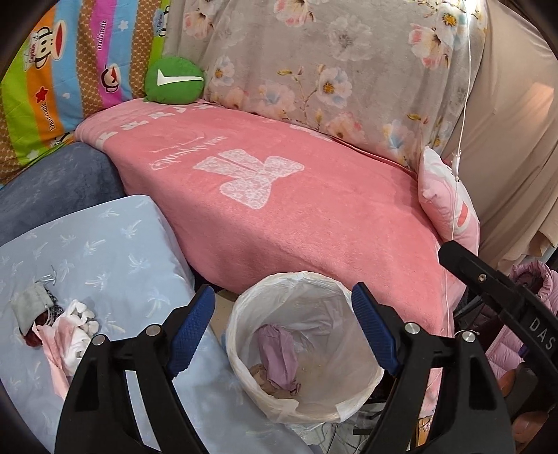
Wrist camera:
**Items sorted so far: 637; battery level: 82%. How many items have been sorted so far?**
So far, 637 items have been sorted.

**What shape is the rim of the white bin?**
Round

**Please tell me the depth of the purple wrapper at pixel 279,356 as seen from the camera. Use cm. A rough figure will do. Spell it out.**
thirty-nine centimetres

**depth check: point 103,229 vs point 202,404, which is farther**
point 103,229

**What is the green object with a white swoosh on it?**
Cushion

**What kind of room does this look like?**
It looks like a bedroom.

